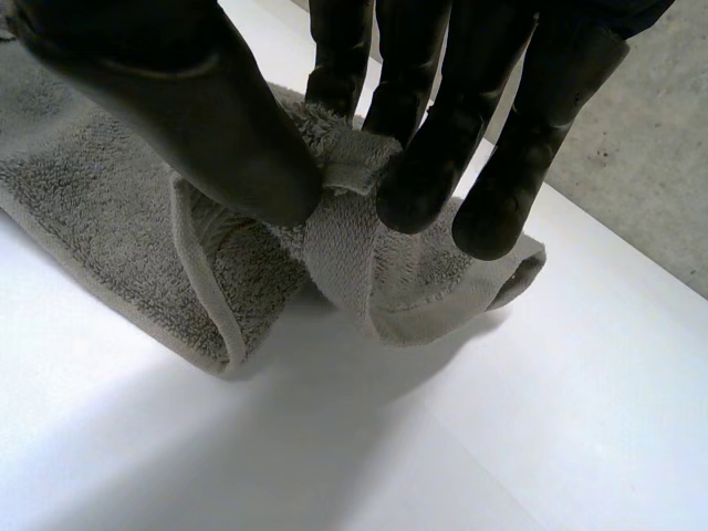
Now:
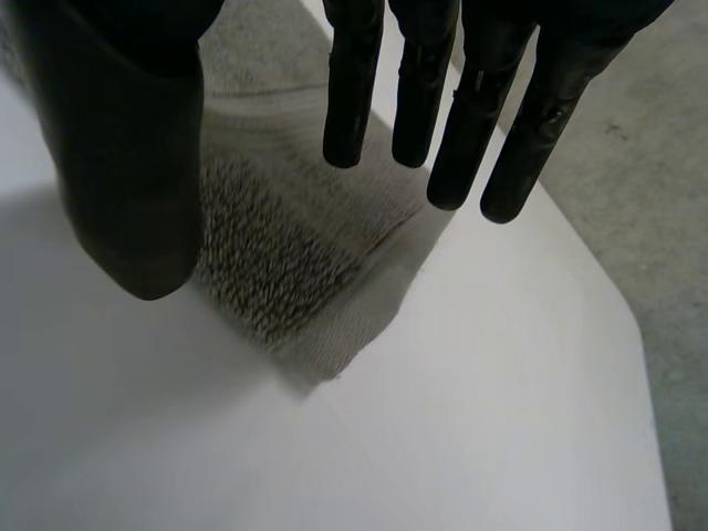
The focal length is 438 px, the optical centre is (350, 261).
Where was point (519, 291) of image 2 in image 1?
out of view
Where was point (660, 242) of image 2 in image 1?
out of view
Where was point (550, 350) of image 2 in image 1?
out of view
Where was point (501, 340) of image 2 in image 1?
out of view
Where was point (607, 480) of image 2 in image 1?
out of view
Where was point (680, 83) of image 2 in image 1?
out of view
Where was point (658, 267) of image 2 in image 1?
out of view
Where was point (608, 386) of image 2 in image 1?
out of view
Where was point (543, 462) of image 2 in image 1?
out of view
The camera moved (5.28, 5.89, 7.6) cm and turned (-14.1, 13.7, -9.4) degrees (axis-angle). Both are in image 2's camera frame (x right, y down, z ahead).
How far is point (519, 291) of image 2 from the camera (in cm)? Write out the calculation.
In image 1: out of view, so can't triangulate
Estimated depth ≈ 32.8 cm
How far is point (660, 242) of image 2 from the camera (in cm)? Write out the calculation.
In image 1: out of view, so can't triangulate
Estimated depth ≈ 56.2 cm
